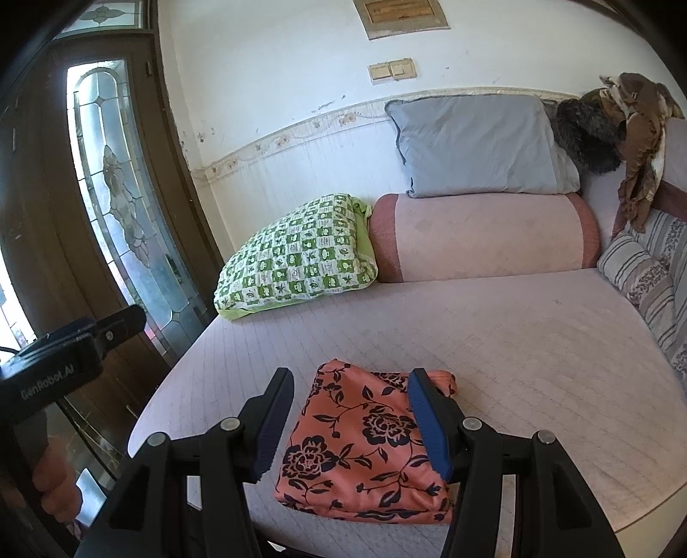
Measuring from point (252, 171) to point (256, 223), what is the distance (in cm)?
27.4

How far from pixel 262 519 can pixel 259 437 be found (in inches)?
14.52

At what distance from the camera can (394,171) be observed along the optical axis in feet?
3.026

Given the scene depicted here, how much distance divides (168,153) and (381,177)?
103.6cm

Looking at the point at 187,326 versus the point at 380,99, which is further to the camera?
the point at 187,326

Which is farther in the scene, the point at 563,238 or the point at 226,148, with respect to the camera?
the point at 226,148

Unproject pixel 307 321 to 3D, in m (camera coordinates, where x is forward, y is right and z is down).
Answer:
(0.712, -0.111, 0.053)

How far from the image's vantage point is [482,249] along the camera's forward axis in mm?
693

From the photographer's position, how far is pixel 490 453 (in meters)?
0.061

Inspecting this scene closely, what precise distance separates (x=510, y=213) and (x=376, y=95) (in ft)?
2.131

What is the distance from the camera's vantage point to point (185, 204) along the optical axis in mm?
1063

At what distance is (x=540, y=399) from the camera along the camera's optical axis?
13.31 inches

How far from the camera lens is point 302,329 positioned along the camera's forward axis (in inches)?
27.00

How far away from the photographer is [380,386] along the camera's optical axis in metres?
0.417

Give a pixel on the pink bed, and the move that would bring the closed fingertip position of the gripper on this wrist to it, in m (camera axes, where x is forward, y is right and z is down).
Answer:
(494, 335), offset (0.372, 0.312, 0.035)

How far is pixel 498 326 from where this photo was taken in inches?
20.45

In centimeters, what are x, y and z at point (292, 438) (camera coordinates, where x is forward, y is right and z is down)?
(34.8, -8.2, 20.1)

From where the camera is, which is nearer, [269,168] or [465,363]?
[465,363]
